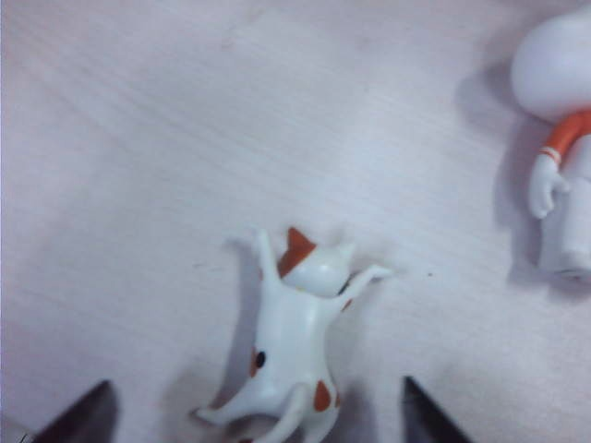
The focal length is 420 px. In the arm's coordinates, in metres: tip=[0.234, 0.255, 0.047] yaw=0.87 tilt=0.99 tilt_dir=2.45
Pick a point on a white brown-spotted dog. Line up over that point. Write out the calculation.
White brown-spotted dog: pixel (295, 341)
Spot straight below the gripper: (265, 386)
Error right in the picture ≈ 0.007 m
Error up in the picture ≈ 0.011 m
Picture right, in the arm's axes = (cos(yaw), sin(yaw)) = (cos(0.87), sin(0.87)) = (0.645, 0.764)
Picture up, in the arm's axes = (-sin(yaw), cos(yaw)) = (-0.764, 0.645)
Move = error right × picture right + error up × picture up = 0.007 × (0.645, 0.764) + 0.011 × (-0.764, 0.645) = (-0.004, 0.012) m
Target = tip + move = (0.234, 0.255) + (-0.004, 0.012) = (0.230, 0.267) m
Length of the move = √((-0.004)² + 0.012²) = 0.013 m
Already lined up (within 0.02 m)? 0.013 < 0.02, so yes
